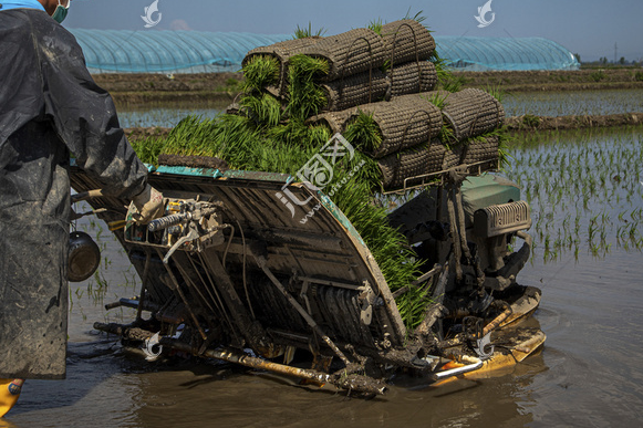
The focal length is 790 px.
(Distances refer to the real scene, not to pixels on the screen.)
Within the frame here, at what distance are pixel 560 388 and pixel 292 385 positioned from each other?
4.83 feet

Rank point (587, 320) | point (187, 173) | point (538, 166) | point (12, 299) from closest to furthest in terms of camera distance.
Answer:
point (12, 299) → point (187, 173) → point (587, 320) → point (538, 166)

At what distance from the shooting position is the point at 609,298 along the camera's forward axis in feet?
20.3

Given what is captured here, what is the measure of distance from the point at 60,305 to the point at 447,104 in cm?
262

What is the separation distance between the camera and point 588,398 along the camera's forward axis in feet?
14.0

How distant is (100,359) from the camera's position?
4745mm

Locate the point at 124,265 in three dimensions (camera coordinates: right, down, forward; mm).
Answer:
(-1741, 458, 7040)

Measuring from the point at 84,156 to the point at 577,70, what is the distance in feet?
137

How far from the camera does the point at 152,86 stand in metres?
24.5

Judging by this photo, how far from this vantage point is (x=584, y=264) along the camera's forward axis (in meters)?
7.23

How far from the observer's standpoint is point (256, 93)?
4.50 meters

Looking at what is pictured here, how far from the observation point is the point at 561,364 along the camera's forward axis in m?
4.79

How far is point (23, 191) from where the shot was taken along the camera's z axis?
115 inches

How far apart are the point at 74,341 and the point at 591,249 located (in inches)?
194

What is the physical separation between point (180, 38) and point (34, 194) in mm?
32064

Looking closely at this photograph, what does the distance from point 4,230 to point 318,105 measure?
77.0 inches

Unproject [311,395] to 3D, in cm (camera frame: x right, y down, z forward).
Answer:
(-5, 94, 416)

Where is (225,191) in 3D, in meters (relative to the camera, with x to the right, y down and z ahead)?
(-0.44, -0.10, 3.63)

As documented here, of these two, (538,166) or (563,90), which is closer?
(538,166)

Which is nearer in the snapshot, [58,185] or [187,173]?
[58,185]

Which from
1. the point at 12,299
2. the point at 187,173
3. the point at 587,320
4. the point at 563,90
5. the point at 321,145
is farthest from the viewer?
the point at 563,90

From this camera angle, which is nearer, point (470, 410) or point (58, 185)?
point (58, 185)

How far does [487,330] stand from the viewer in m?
5.03
